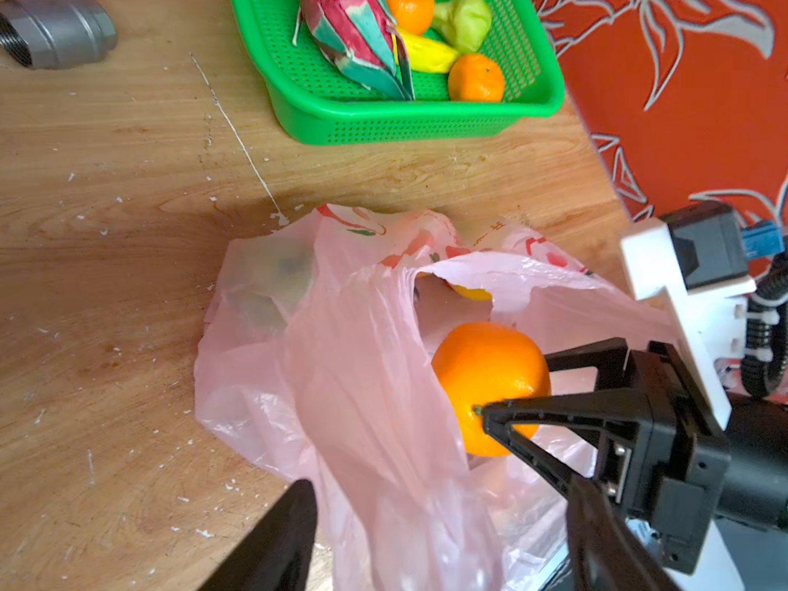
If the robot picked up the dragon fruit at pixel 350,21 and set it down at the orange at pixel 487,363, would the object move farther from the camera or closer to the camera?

closer

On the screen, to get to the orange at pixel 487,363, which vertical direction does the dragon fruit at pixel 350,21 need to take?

down

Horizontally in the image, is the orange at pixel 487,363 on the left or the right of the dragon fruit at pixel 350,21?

right

